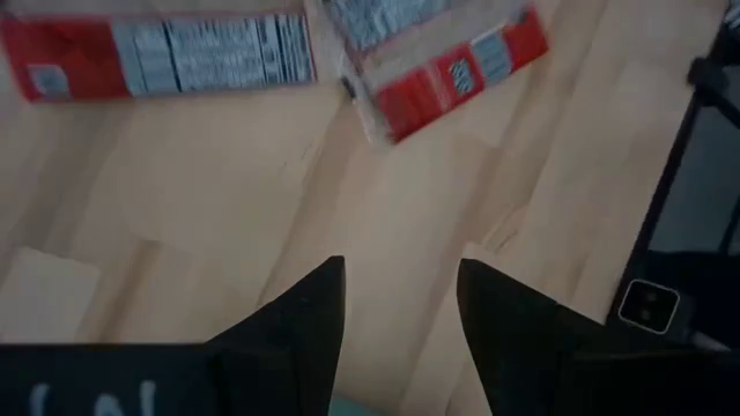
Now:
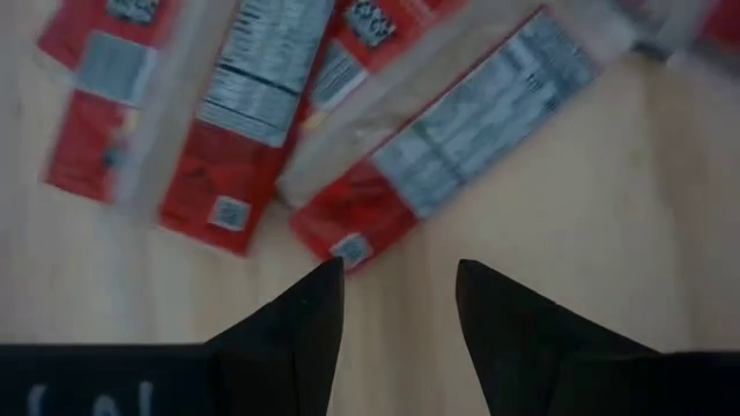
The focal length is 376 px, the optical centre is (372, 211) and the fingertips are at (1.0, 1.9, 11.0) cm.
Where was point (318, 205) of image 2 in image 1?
[36, 25]
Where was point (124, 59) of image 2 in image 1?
out of view
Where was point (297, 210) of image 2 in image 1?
[12, 18]
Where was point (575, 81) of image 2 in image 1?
[296, 74]
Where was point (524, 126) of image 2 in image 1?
[245, 80]
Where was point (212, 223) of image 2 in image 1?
out of view
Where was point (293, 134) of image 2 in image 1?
out of view
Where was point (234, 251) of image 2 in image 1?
out of view
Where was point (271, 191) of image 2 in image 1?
out of view
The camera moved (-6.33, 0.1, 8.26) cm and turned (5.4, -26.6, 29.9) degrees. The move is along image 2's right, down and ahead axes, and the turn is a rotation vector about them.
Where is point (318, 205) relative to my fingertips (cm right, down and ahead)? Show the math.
Match in image 1: (36, 25)
Lens distortion: small
With the camera's turn undone = (36, 25) rotated by (-5.4, 26.6, -29.9) degrees = (244, 208)
Parallax in x = 244 - 318 = -74 px
Pixels from centre = 244 - 372 = -128 px
Depth = (focal length * move right - pixels from centre * move ahead) / parallax = (376 * (-6.33) - (-128) * 8.26) / (-74) = (-2380.08 - (-1057.28)) / (-74) = -1322.8 / (-74) = 17.9 cm
Right of the camera = (x - centre x) * depth / focal length = (318 - 372) * 17.9 / 376 = -2.6 cm
Down from the camera = (y - centre y) * depth / focal length = (205 - 211) * 17.9 / 376 = -0.3 cm
Offset = (right, down, depth) - fingertips = (-2.6, -0.3, 17.9) - (1.0, 1.9, 11.0) = (-3.6, -2.2, 6.9) cm
Would the fingertips close on that exact spot? no
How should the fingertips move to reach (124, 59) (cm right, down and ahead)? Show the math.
Match in image 1: out of view, so can't triangulate
Estimated depth: about 15.8 cm
Right of the camera: about -10.6 cm
Down from the camera: about -6.5 cm
Offset = (right, down, depth) - fingertips = (-10.6, -6.5, 15.8) - (1.0, 1.9, 11.0) = (-11.6, -8.4, 4.8) cm
Would the fingertips close on that exact spot? no
